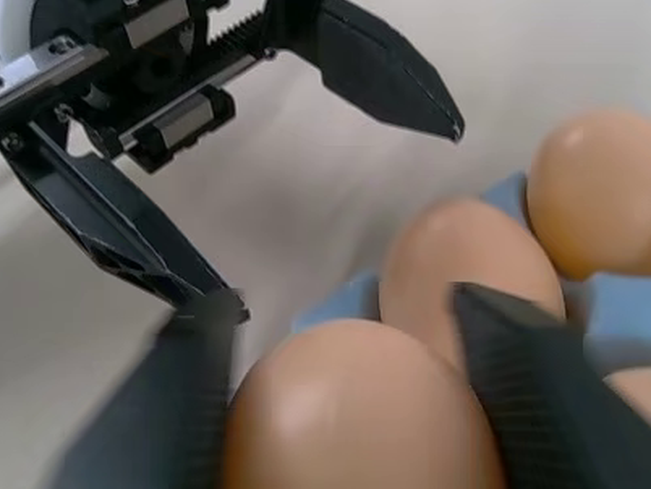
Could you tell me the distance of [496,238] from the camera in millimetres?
148

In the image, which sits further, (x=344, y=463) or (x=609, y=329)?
(x=609, y=329)

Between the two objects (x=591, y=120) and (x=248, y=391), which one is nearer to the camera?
(x=248, y=391)

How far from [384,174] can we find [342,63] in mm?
52

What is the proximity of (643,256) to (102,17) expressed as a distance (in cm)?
14.0

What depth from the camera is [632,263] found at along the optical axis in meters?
0.150

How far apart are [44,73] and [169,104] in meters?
0.035

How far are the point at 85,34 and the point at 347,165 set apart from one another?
105 mm

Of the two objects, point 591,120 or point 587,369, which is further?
point 591,120

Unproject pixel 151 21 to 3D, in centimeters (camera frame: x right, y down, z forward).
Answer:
(-4.5, -5.8, 16.5)

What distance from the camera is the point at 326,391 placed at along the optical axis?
0.245 feet

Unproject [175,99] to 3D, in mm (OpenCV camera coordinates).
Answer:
(-42, -41, 180)

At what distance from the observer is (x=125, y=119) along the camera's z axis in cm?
17.0

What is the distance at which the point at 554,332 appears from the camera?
7.6cm

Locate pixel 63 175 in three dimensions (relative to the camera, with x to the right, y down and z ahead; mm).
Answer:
(-63, -17, 153)

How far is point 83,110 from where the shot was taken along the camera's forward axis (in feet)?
0.539

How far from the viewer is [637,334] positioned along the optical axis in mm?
137

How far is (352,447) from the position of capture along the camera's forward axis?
0.229 feet

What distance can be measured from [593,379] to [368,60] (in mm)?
125

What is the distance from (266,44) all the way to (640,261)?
0.411ft

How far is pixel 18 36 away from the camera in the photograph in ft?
0.567
